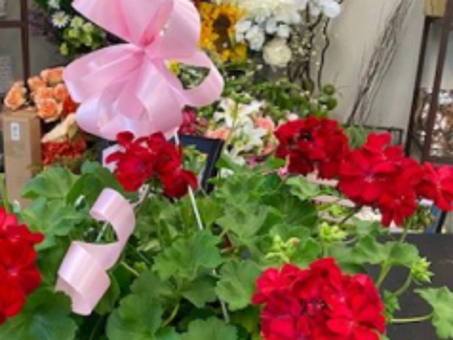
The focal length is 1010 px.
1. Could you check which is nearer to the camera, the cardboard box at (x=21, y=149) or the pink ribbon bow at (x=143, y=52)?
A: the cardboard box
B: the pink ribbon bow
B
